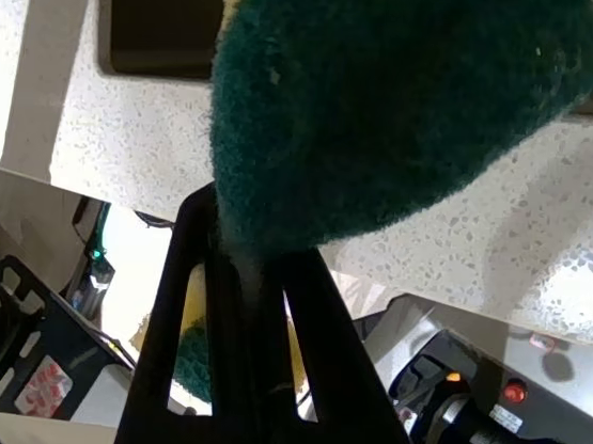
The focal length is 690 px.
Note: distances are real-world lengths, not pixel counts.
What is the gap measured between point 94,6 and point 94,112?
3.24 inches

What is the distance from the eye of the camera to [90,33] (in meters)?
0.533

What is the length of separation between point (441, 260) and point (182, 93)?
214mm

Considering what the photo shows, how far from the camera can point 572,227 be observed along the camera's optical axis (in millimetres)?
334

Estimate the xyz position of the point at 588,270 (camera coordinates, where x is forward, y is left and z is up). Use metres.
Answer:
(0.332, -0.127, -0.022)

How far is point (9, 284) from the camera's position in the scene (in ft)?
2.220

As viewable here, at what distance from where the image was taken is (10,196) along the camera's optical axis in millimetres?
2180

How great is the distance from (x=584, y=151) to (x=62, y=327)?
492mm

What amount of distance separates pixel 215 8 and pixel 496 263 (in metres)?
0.370

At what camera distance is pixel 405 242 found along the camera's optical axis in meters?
0.383

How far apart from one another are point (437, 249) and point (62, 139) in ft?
1.143

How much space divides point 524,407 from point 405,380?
185 mm

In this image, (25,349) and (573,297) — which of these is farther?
(25,349)

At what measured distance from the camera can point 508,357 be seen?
99.8cm

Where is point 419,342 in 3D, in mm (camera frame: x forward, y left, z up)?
(1095, -181, -185)

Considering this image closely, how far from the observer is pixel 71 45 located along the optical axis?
55.1 cm

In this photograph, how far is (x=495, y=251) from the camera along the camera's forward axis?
14.01 inches

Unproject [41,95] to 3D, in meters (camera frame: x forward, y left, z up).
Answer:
(0.586, 0.228, 0.114)

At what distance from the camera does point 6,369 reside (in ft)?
2.100
